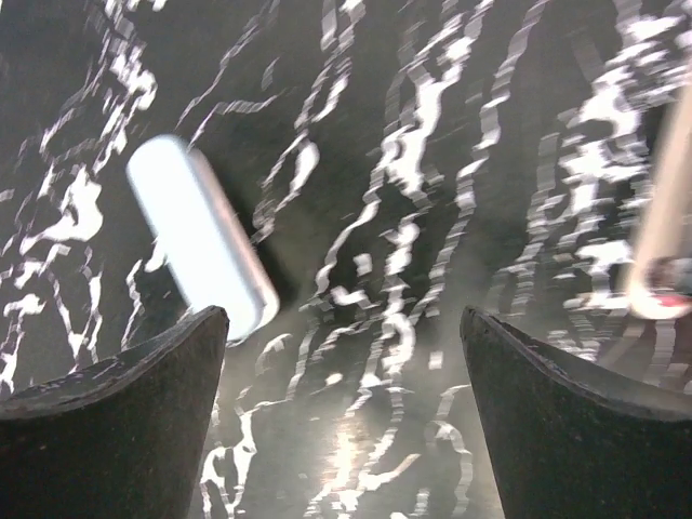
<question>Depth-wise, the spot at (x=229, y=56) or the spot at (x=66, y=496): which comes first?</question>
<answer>spot at (x=66, y=496)</answer>
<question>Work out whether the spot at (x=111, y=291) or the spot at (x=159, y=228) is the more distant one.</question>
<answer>spot at (x=111, y=291)</answer>
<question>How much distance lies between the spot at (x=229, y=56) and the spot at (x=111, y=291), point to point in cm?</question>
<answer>15</answer>
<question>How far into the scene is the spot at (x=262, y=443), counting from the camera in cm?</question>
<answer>24</answer>
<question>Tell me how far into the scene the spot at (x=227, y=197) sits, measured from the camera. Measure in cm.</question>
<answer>24</answer>
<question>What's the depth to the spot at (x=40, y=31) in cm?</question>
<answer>24</answer>
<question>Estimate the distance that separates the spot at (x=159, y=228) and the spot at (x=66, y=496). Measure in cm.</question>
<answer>15</answer>
